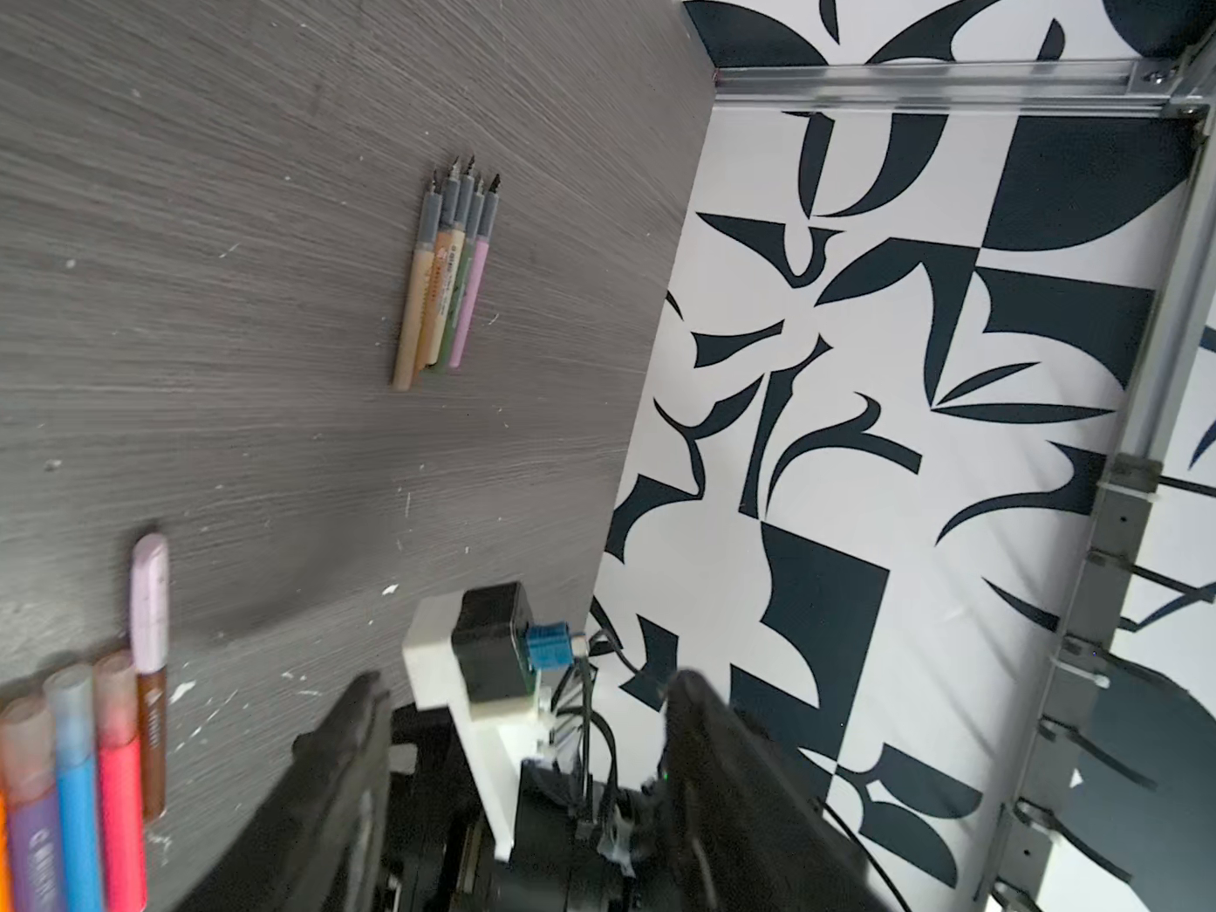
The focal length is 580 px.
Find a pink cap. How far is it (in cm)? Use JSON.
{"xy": [115, 672], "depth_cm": 24.9}
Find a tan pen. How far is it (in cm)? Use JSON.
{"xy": [406, 366], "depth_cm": 35.8}
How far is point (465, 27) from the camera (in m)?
0.35
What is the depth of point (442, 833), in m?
0.23
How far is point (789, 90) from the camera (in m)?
0.69
